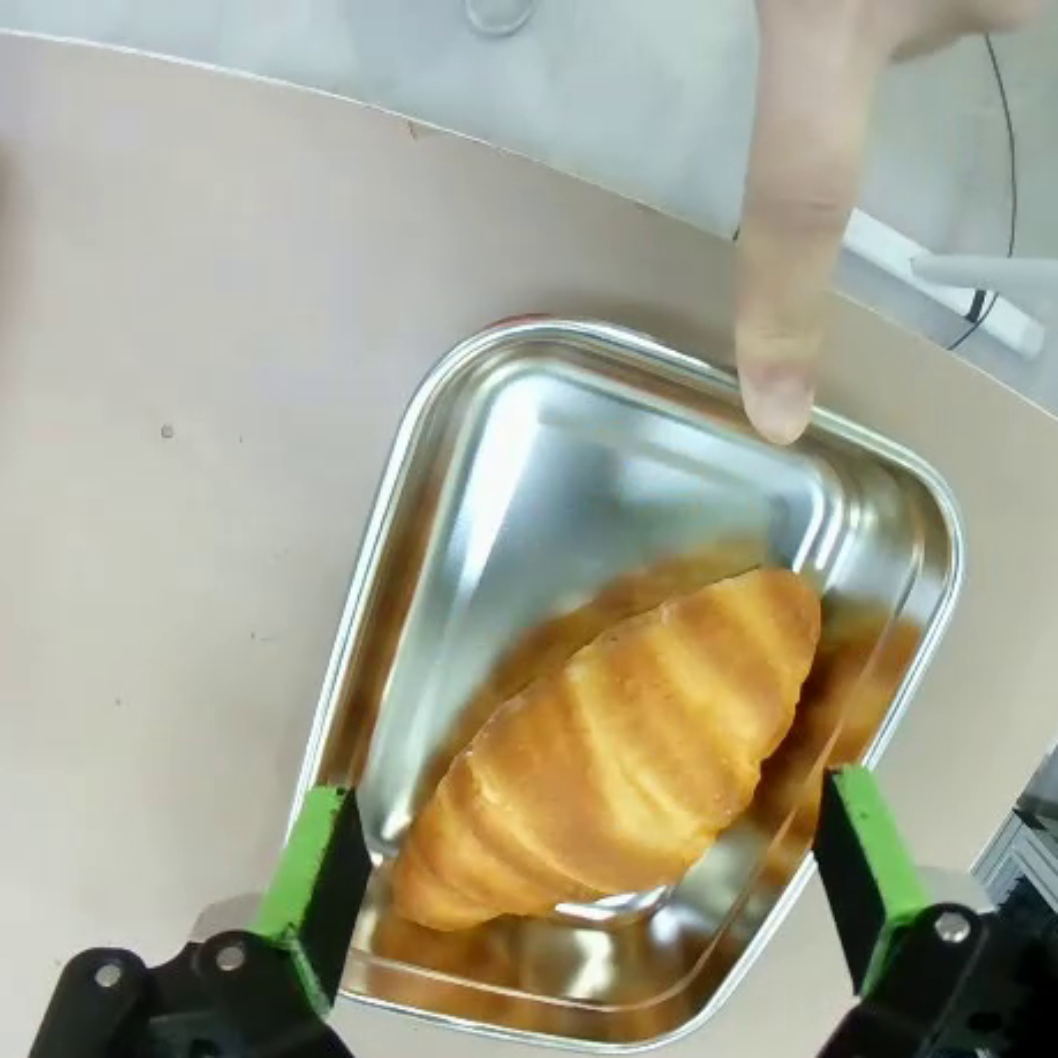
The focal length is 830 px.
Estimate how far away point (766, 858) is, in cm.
21.5
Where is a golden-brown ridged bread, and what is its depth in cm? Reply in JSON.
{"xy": [605, 777], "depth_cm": 19.4}
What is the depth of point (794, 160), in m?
0.115
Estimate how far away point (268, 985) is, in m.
0.086
